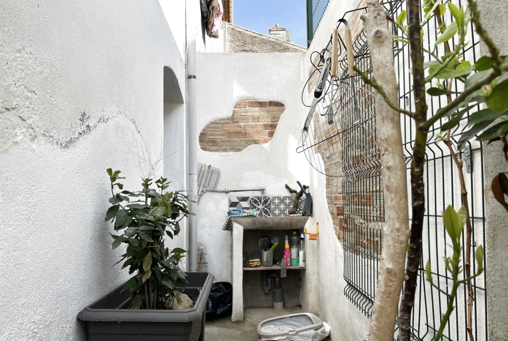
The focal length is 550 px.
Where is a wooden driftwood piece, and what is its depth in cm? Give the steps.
Location: (295, 199)
Opposite edges: (291, 214), (303, 185)
Size in pixels = √((303 − 291)² + (214 − 185)²) = 31 px
Physical size ≈ 26.9 cm
Depth = focal length × physical size ÷ size in pixels = 550 × 26.9 ÷ 31 = 477.3 cm
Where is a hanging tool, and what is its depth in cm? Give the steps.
Location: (350, 66)
Opposite edges: (344, 18), (357, 122)
Size in pixels = √((357 − 344)² + (122 − 18)²) = 105 px
Physical size ≈ 48.5 cm
Depth = focal length × physical size ÷ size in pixels = 550 × 48.5 ÷ 105 = 254.0 cm
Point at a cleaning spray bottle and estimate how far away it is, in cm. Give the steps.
Location: (295, 249)
Opposite edges: (294, 266), (295, 230)
Size in pixels = √((295 − 294)² + (266 − 230)²) = 36 px
Physical size ≈ 29.5 cm
Depth = focal length × physical size ÷ size in pixels = 550 × 29.5 ÷ 36 = 450.7 cm
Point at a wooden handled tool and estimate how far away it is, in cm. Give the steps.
Location: (334, 51)
Opposite edges: (334, 76), (335, 28)
Size in pixels = √((335 − 334)² + (76 − 28)²) = 48 px
Physical size ≈ 22.8 cm
Depth = focal length × physical size ÷ size in pixels = 550 × 22.8 ÷ 48 = 261.2 cm
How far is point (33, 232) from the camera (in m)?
2.147
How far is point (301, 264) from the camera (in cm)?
461.6
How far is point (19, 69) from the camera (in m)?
2.100
